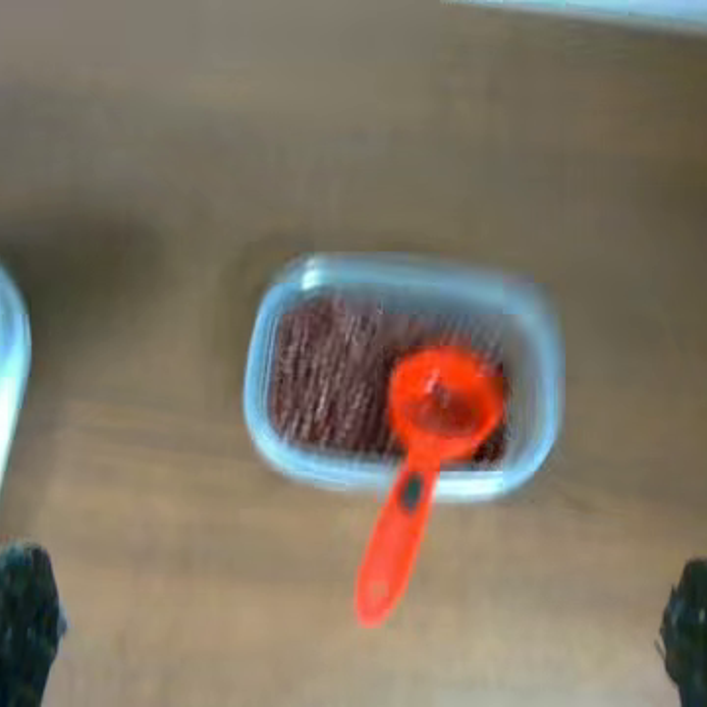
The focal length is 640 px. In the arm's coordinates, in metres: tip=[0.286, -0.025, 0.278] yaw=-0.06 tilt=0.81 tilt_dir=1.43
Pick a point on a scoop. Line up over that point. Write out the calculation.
Scoop: at (427, 442)
Spot straight below the gripper: (327, 600)
Error right in the picture ≈ 0.048 m
Error up in the picture ≈ 0.078 m
Picture right, in the arm's axes = (cos(yaw), sin(yaw)) = (cos(-0.06), sin(-0.06)) = (0.998, -0.060)
Picture up, in the arm's axes = (-sin(yaw), cos(yaw)) = (0.060, 0.998)
Move = error right * picture right + error up * picture up = 0.048 * (0.998, -0.060) + 0.078 * (0.060, 0.998) = (0.053, 0.075) m
New position = tip + move = (0.286, -0.025) + (0.053, 0.075) = (0.339, 0.050) m
Distance to move = sqrt(0.053^2 + 0.075^2) = 0.092 m
Lined up before moving (within 0.02 m)? 0.092 >= 0.02, so no
